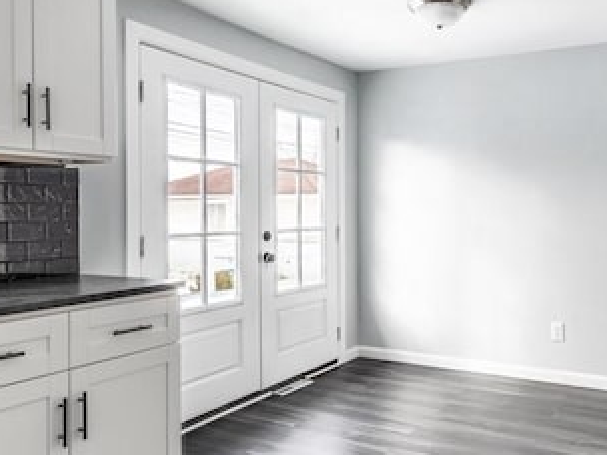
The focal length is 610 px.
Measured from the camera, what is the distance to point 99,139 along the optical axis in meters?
2.50

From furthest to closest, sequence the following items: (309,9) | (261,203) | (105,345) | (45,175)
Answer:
(261,203) → (309,9) → (45,175) → (105,345)

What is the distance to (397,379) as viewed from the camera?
13.7 ft

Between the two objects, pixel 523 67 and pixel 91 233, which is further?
pixel 523 67

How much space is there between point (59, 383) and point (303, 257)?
2.40 meters

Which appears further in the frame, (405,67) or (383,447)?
(405,67)

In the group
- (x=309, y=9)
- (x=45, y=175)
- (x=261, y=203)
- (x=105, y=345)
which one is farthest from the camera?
(x=261, y=203)

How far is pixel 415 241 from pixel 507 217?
747 millimetres

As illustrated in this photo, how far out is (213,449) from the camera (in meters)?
3.07

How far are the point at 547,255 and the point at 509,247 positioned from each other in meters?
0.27

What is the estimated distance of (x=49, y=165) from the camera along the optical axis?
268 centimetres

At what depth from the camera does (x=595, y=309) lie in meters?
3.76

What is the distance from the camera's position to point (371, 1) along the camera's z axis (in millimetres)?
3098

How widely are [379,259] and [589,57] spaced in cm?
212

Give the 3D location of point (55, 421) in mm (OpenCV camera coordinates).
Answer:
(-746, 595, 2019)

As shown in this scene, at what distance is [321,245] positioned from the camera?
14.7ft

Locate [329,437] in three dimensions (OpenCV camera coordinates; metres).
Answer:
(0.15, 1.07, 3.15)

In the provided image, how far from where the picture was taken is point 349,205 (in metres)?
4.73

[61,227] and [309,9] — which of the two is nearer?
[61,227]

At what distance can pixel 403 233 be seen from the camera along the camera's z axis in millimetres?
4594

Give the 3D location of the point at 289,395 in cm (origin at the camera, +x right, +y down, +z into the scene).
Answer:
(-6, 105, 388)

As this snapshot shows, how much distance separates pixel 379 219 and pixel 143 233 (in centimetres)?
212

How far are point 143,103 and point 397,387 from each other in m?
2.34
